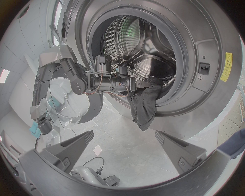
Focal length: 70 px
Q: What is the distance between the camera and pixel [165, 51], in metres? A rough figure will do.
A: 0.28 metres
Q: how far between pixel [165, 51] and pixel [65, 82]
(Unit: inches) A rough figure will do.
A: 22 inches
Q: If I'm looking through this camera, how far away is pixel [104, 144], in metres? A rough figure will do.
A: 0.52 metres
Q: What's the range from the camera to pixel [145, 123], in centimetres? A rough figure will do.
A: 27 centimetres
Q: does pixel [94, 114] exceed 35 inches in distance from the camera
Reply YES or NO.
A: NO
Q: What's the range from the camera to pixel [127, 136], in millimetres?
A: 497 millimetres
